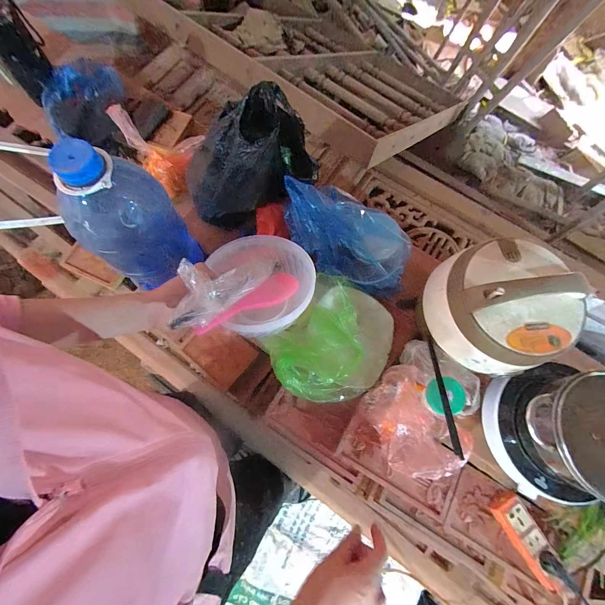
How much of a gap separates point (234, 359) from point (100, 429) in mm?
529

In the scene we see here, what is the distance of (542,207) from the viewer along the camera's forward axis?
164.0 cm

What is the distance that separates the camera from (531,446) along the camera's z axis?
57.9 centimetres

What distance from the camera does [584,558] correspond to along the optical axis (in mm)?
593

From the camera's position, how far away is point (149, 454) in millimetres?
274

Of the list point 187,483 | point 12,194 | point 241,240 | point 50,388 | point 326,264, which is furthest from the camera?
point 12,194

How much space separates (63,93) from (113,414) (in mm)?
974

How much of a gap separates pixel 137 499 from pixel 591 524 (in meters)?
0.853

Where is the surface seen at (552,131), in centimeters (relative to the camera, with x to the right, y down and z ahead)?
(145.5, -99.8, 175.7)

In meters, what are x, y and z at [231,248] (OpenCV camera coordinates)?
(-0.124, -0.094, 0.524)

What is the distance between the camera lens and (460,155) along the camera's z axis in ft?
5.459

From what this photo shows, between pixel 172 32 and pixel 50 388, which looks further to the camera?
pixel 172 32

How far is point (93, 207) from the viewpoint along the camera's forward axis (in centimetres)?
44.8

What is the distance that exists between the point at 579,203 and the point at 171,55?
6.890 ft

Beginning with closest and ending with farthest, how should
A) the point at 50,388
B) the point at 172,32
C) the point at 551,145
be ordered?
the point at 50,388 < the point at 172,32 < the point at 551,145

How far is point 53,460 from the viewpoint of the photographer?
0.686 ft

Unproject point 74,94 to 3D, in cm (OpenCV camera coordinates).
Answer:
(-60.6, -55.5, 80.4)

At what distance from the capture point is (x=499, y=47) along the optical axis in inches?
59.32

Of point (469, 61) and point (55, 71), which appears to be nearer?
point (55, 71)

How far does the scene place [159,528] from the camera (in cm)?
25.8

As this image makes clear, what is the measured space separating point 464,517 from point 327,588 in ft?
1.328

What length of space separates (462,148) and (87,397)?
1.996 m

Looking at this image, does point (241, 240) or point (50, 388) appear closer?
point (50, 388)
